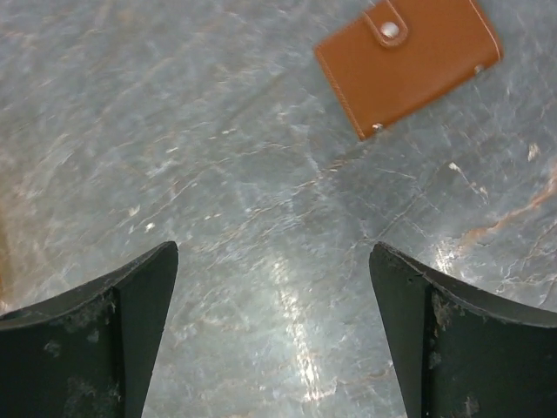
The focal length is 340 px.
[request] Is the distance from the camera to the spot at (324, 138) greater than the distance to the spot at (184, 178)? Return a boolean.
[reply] False
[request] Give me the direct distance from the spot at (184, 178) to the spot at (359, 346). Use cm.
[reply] 20.7 cm.
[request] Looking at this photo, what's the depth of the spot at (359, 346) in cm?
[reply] 26.1 cm.
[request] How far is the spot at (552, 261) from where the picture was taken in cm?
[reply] 22.0 cm.
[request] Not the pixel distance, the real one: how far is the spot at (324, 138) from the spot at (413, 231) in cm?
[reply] 9.8 cm.
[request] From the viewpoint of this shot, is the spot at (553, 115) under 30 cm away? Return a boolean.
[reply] True
